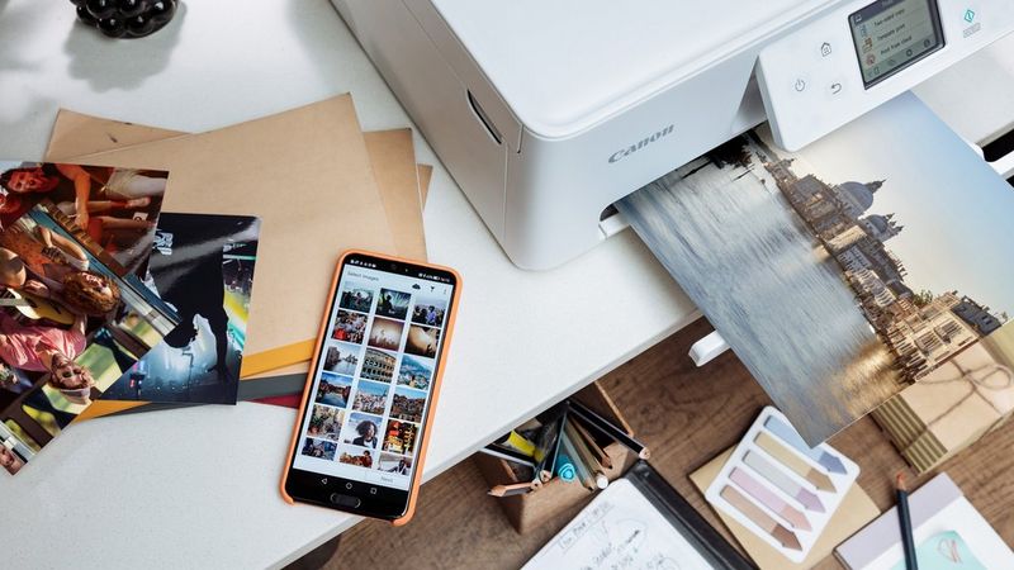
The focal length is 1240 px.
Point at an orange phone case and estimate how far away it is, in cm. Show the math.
Pixel: (434, 392)
Opposite edges: (393, 523), (403, 257)
Size in the image = √((403 - 393)² + (523 - 257)²) = 266 px
Physical size ≈ 14.7 cm
Depth = focal length × physical size / size in the image = 1240 × 14.7 / 266 = 68.5 cm
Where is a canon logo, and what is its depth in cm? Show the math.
Pixel: (640, 145)
Opposite edges: (610, 160), (673, 127)
Size in the image = √((673 - 610)² + (160 - 127)²) = 71 px
Physical size ≈ 3.7 cm
Depth = focal length × physical size / size in the image = 1240 × 3.7 / 71 = 64.6 cm
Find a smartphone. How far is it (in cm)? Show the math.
Pixel: (373, 388)
Opposite edges: (342, 509), (403, 261)
Size in the image = √((403 - 342)² + (509 - 261)²) = 255 px
Physical size ≈ 14.4 cm
Depth = focal length × physical size / size in the image = 1240 × 14.4 / 255 = 70.0 cm
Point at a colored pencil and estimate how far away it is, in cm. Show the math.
Pixel: (610, 430)
Opposite edges: (571, 403), (650, 456)
Size in the image = √((650 - 571)² + (456 - 403)²) = 95 px
Physical size ≈ 6.7 cm
Depth = focal length × physical size / size in the image = 1240 × 6.7 / 95 = 87.5 cm
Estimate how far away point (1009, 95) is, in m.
0.783
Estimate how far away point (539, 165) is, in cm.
62.3
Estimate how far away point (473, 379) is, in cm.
70.8
